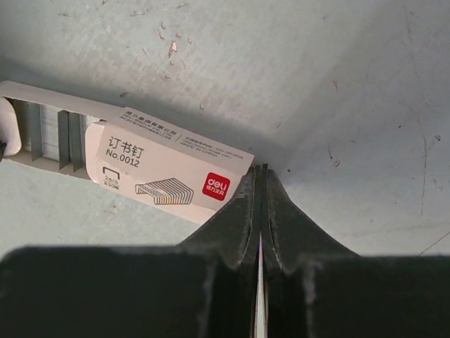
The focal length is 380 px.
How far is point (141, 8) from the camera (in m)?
0.13
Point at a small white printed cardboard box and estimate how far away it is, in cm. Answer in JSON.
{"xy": [81, 137], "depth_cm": 14.9}
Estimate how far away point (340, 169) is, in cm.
14.5
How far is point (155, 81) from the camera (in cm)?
14.2
